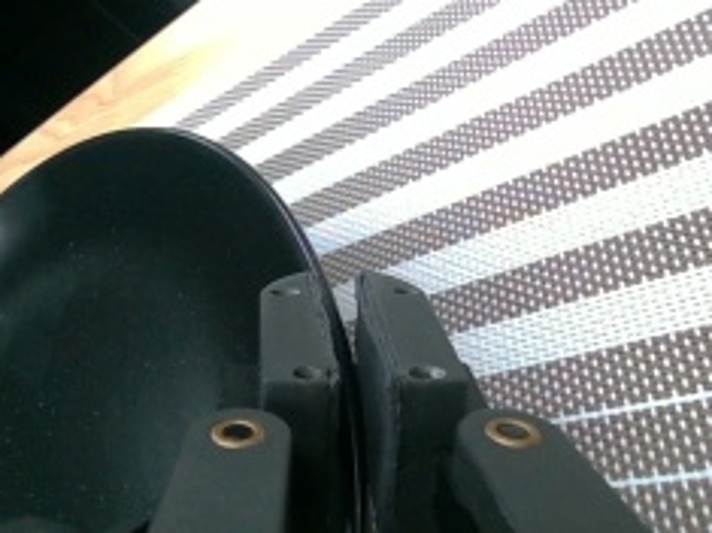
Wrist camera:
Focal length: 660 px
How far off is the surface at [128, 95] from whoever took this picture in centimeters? 30.7 cm
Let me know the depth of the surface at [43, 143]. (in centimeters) 35.0 cm
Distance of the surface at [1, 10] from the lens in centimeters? 122.5 cm
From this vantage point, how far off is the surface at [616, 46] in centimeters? 15.7 cm
